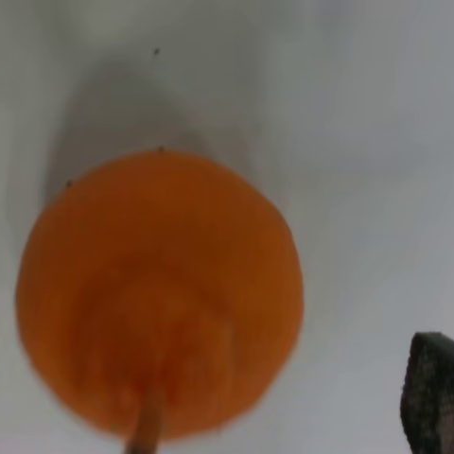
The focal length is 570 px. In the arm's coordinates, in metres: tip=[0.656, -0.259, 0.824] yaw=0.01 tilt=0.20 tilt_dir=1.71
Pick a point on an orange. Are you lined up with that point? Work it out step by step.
Orange: pixel (159, 295)
Where the gripper would land: (190, 346)
Error right in the picture ≈ -0.007 m
Error up in the picture ≈ 0.011 m
Picture right, in the arm's axes = (cos(yaw), sin(yaw)) = (cos(0.01), sin(0.01)) = (1.000, 0.010)
Picture up, in the arm's axes = (-sin(yaw), cos(yaw)) = (-0.010, 1.000)
Move = error right × picture right + error up × picture up = -0.007 × (1.000, 0.010) + 0.011 × (-0.010, 1.000) = (-0.007, 0.011) m
Goal = tip + move = (0.656, -0.259) + (-0.007, 0.011) = (0.649, -0.248) m
Distance to move = √((-0.007)² + 0.011²) = 0.013 m
Lined up (within 0.02 m)? 0.013 < 0.02, so yes
